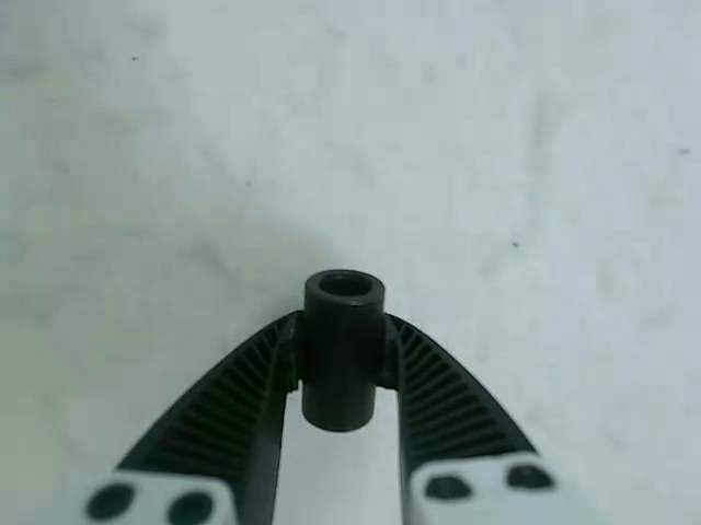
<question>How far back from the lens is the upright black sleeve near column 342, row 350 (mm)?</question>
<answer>About 118 millimeters</answer>
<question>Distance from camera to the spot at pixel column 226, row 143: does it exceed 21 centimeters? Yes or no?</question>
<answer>No</answer>
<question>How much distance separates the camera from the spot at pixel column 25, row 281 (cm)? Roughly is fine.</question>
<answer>About 14 centimeters</answer>
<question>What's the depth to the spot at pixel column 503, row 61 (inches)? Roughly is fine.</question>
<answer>About 5 inches</answer>
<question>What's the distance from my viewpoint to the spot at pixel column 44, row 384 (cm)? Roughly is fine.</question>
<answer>About 14 centimeters</answer>
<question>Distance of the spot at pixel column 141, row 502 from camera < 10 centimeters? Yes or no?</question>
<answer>Yes</answer>
